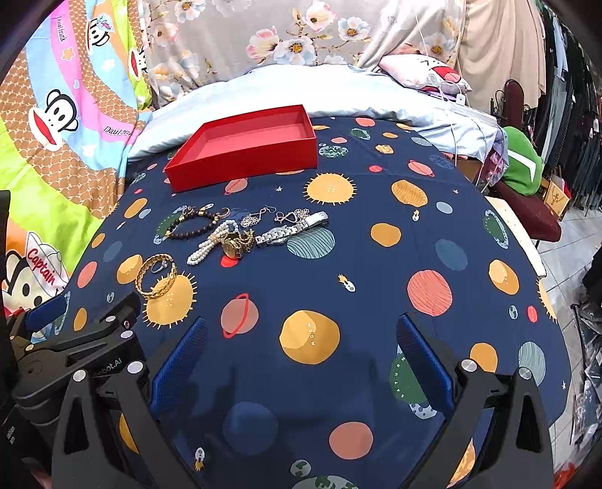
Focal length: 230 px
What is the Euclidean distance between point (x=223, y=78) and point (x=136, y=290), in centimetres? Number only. 126.9
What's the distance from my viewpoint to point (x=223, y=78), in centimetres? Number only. 95.5
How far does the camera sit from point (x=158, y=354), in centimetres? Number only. 7.4
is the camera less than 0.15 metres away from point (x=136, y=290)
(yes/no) No
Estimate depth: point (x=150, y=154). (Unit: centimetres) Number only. 48.0
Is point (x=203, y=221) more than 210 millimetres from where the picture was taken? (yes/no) Yes
